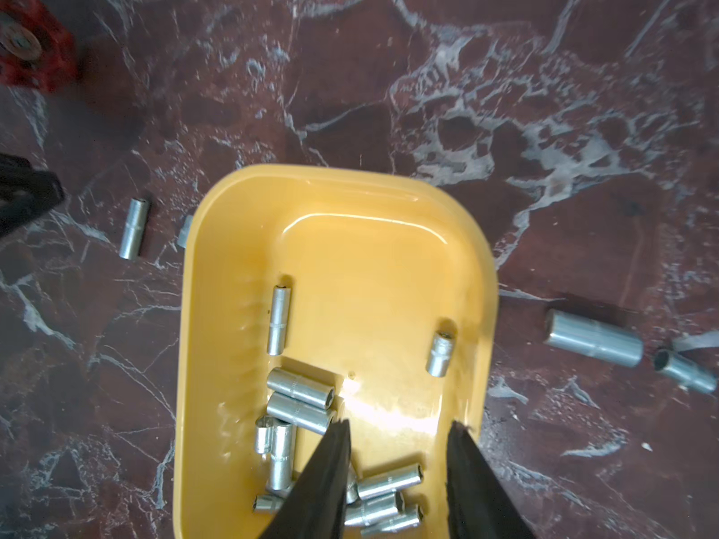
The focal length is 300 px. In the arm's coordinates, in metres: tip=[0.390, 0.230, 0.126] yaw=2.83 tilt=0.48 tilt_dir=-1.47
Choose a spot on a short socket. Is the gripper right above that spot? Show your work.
Short socket: at (442, 343)
Going straight down, the gripper lands at: (428, 343)
Offset right in the picture ≈ 0.009 m
Offset up in the picture ≈ 0.003 m
Picture right, in the arm's axes = (cos(yaw), sin(yaw)) = (cos(2.83), sin(2.83)) = (-0.952, 0.307)
Picture up, in the arm's axes = (-sin(yaw), cos(yaw)) = (-0.307, -0.952)
Move = offset right · picture right + offset up · picture up = 0.009 · (-0.952, 0.307) + 0.003 · (-0.307, -0.952) = (-0.009, 0.000) m
New position = tip + move = (0.390, 0.230) + (-0.009, 0.000) = (0.381, 0.230) m
Distance to move = √((-0.009)² + 0.000²) = 0.009 m
Lined up (within 0.02 m)? 0.009 < 0.02, so yes
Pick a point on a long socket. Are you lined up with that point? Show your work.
Long socket: at (406, 476)
Going straight down, the gripper lands at: (428, 343)
Offset right in the picture ≈ -0.015 m
Offset up in the picture ≈ -0.085 m
Picture right, in the arm's axes = (cos(yaw), sin(yaw)) = (cos(2.83), sin(2.83)) = (-0.952, 0.307)
Picture up, in the arm's axes = (-sin(yaw), cos(yaw)) = (-0.307, -0.952)
Move = offset right · picture right + offset up · picture up = -0.015 · (-0.952, 0.307) + (-0.085) · (-0.307, -0.952) = (0.040, 0.076) m
New position = tip + move = (0.390, 0.230) + (0.040, 0.076) = (0.430, 0.306) m
Distance to move = √(0.040² + 0.076²) = 0.086 m
Lined up (within 0.02 m)? 0.086 ≥ 0.02, so no
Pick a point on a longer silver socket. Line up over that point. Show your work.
Longer silver socket: at (588, 337)
Going straight down, the gripper lands at: (428, 343)
Offset right in the picture ≈ 0.090 m
Offset up in the picture ≈ 0.012 m
Picture right, in the arm's axes = (cos(yaw), sin(yaw)) = (cos(2.83), sin(2.83)) = (-0.952, 0.307)
Picture up, in the arm's axes = (-sin(yaw), cos(yaw)) = (-0.307, -0.952)
Move = offset right · picture right + offset up · picture up = 0.090 · (-0.952, 0.307) + 0.012 · (-0.307, -0.952) = (-0.089, 0.016) m
New position = tip + move = (0.390, 0.230) + (-0.089, 0.016) = (0.301, 0.246) m
Distance to move = √((-0.089)² + 0.016²) = 0.090 m
Lined up already (within 0.02 m)? 0.090 ≥ 0.02, so no
